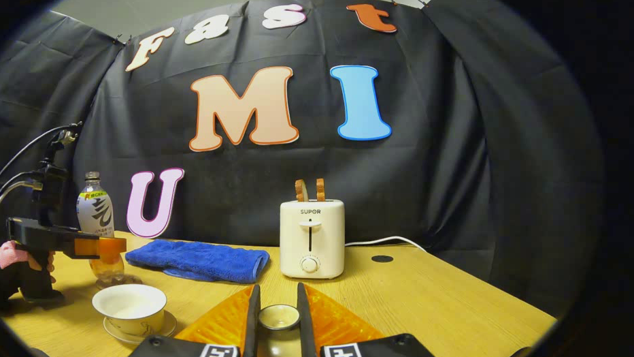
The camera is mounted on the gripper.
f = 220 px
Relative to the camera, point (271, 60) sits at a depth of 0.684 metres.
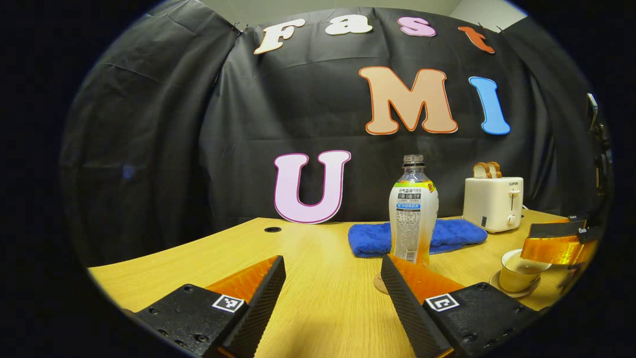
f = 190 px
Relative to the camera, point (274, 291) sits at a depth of 0.099 metres.
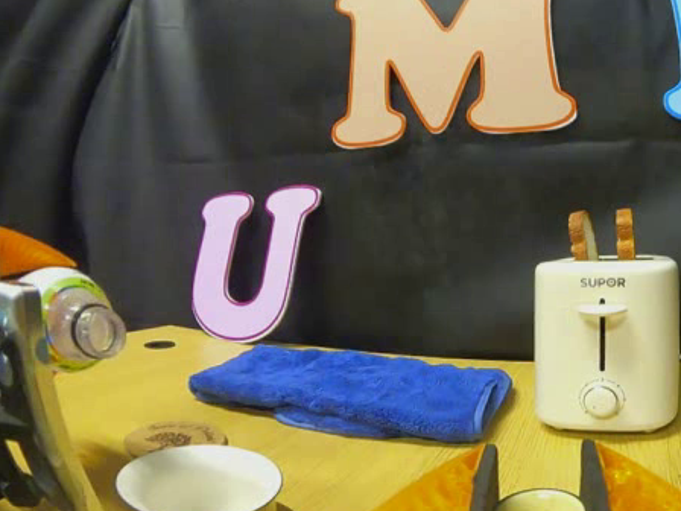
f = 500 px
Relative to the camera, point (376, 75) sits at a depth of 0.734 metres.
